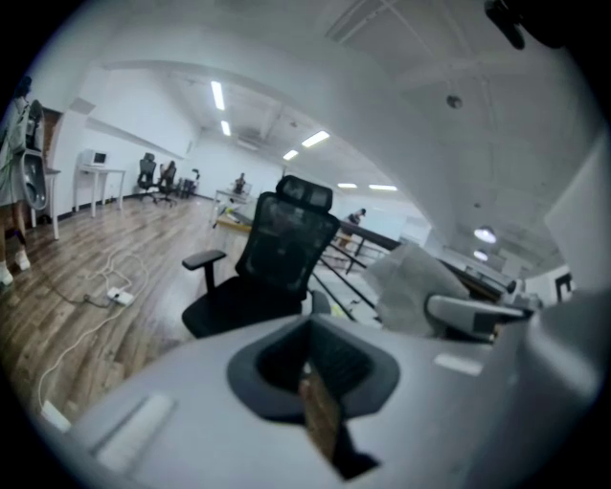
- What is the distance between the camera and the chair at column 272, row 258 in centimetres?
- 83.0 cm.
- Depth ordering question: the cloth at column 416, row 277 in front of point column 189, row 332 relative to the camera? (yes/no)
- Yes.
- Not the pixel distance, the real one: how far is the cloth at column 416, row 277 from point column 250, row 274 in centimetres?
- 85.4 cm.
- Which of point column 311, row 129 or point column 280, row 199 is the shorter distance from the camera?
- Point column 280, row 199.
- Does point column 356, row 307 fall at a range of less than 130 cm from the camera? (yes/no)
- No.
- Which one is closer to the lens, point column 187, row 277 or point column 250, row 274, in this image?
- Point column 250, row 274.
